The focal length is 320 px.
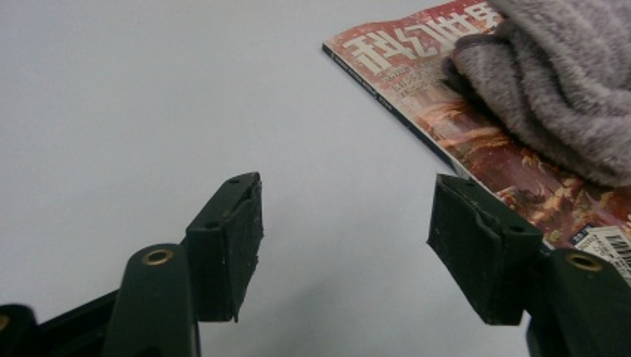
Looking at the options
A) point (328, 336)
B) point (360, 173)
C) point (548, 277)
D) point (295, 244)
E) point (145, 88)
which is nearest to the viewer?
point (548, 277)

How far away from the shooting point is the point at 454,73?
0.719ft

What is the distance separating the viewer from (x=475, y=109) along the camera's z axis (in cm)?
20.3

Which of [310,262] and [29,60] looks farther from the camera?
[29,60]

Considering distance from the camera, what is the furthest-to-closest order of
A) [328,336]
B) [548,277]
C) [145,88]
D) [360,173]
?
[145,88] > [360,173] > [328,336] > [548,277]

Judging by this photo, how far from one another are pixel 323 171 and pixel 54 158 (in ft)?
0.446

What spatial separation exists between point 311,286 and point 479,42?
164 millimetres

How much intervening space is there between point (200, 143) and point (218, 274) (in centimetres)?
12.0

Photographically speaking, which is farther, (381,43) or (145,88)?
(381,43)

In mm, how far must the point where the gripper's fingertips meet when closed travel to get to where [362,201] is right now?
49

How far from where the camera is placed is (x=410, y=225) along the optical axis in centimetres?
15.5

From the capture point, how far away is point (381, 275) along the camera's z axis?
13.8 centimetres

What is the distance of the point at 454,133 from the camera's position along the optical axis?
18.8cm

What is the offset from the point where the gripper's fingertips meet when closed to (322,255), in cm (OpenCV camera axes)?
(-0.7, 2.6, 2.8)

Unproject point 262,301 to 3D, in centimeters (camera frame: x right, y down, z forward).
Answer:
(-2.1, 4.8, 12.7)

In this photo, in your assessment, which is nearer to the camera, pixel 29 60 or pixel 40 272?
pixel 40 272

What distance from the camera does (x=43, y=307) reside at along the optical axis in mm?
118

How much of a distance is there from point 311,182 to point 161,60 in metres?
0.142

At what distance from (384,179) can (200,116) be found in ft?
0.365

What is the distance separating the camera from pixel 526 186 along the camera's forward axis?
167 mm

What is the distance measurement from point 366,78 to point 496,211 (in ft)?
0.521

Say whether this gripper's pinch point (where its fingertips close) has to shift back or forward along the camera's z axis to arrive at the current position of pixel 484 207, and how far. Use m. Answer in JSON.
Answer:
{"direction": "back", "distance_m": 0.035}

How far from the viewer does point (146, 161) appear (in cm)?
16.5

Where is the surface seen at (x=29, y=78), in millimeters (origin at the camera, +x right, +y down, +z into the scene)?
(-175, -62, 196)

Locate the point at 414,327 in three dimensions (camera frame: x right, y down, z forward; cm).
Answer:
(3.9, 5.8, 12.6)

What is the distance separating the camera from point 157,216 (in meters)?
0.146

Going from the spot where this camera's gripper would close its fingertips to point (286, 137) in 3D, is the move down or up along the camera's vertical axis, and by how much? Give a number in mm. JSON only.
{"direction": "up", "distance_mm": 31}
